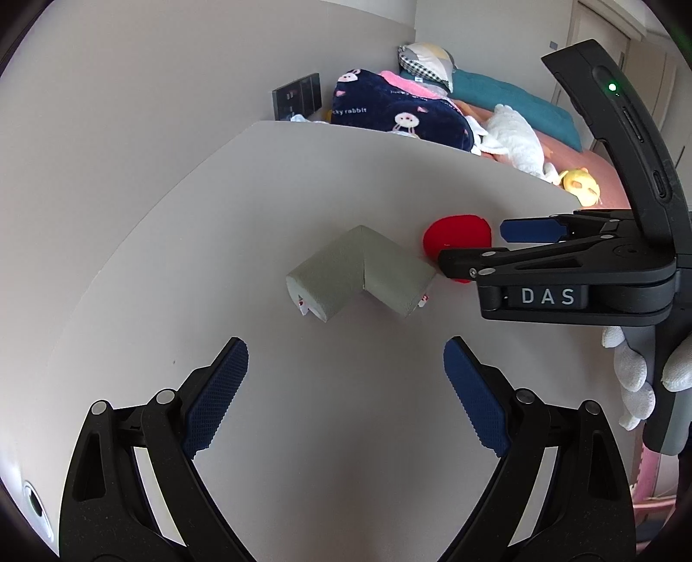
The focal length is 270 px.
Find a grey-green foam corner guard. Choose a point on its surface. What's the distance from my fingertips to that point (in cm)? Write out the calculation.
Where the fingertips would meet: pixel (347, 344), depth ≈ 13.1 cm
Grey-green foam corner guard: pixel (361, 273), depth ≈ 13.9 cm
Ahead = object depth - fingertip depth = 13.9 - 13.1 = 0.8 cm
Right of the fingertips ≈ 0.8 cm
Down from the fingertips ≈ -3.6 cm
Straight-line distance = sqrt(ahead^2 + right^2 + down^2) = sqrt(0.8^2 + 0.8^2 + (-3.6)^2) = 3.8 cm
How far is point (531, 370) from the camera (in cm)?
13.4
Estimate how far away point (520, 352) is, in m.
0.141
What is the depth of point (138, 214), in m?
0.205
